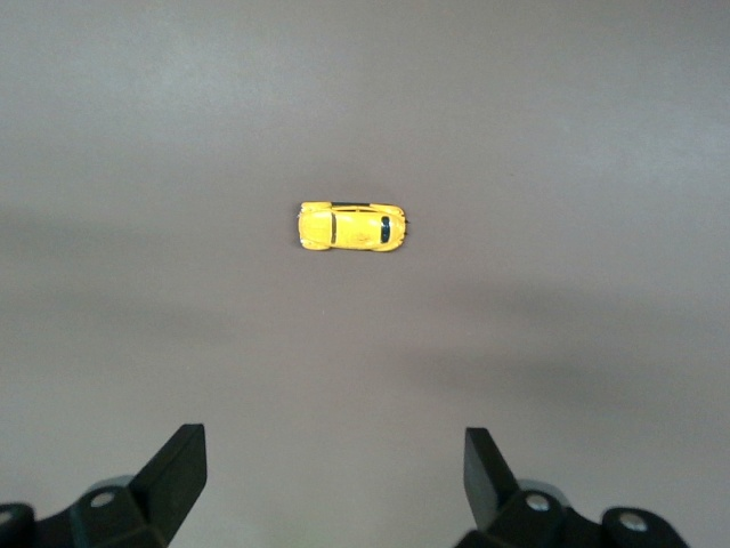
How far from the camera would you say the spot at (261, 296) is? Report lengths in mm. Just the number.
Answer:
472
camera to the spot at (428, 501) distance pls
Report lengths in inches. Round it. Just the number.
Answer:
21
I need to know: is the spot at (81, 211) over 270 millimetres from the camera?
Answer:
yep
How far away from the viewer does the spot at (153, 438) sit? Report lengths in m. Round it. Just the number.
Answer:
0.52
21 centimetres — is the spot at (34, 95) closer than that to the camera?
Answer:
nope
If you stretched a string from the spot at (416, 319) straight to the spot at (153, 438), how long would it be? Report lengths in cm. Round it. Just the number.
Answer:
34
